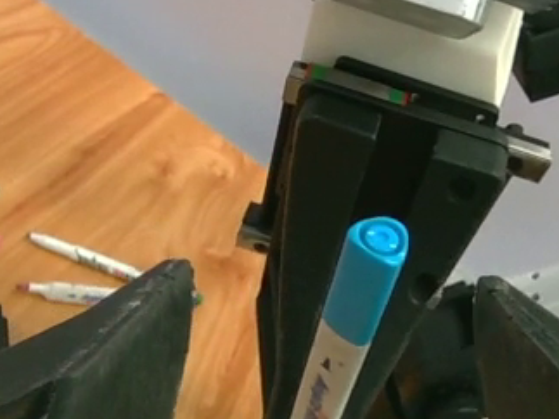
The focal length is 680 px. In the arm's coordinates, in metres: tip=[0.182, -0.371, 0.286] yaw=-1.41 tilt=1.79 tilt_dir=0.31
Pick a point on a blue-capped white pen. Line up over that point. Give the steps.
Blue-capped white pen: at (374, 253)
Where the gripper would land: (329, 284)
Offset right in the image: about -0.002 m
Offset up in the image: about -0.011 m, ignoring height (the point only appears above the landing spot because of the viewpoint)
Image right, in the arm's axes = (cos(yaw), sin(yaw)) = (cos(-1.41), sin(-1.41)) = (0.160, -0.987)
Image up, in the arm's axes = (-sin(yaw), cos(yaw)) = (0.987, 0.160)
Move = offset right * image right + offset up * image up = -0.002 * (0.160, -0.987) + (-0.011) * (0.987, 0.160) = (-0.011, 0.000) m
Target = tip + move = (0.182, -0.371) + (-0.011, 0.000) = (0.171, -0.371) m
Distance to move = sqrt((-0.011)^2 + 0.000^2) = 0.011 m
Lined up before moving (within 0.02 m)? 0.011 < 0.02, so yes
